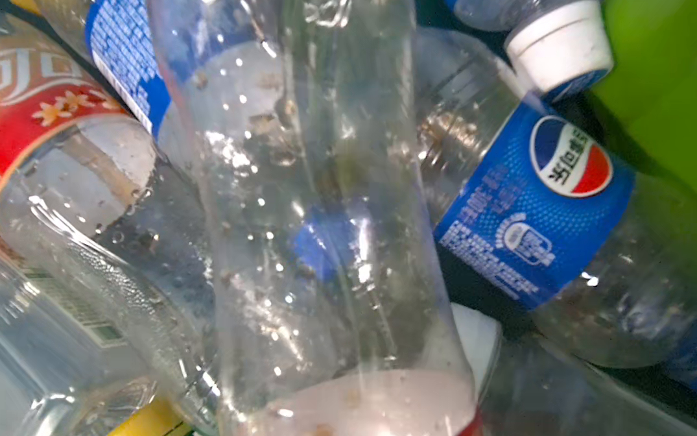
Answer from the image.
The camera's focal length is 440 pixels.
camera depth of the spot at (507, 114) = 0.131 metres.
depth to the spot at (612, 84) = 0.159 metres.
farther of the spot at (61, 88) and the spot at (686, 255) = The spot at (61, 88).
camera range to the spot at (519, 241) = 0.129 metres.
